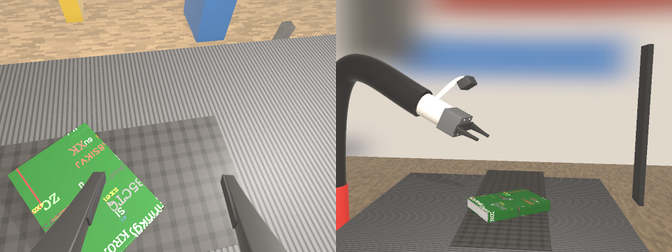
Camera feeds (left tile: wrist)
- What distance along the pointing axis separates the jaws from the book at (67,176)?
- About 13.0 cm, forward only.
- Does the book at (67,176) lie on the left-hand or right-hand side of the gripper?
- Left, that's it.
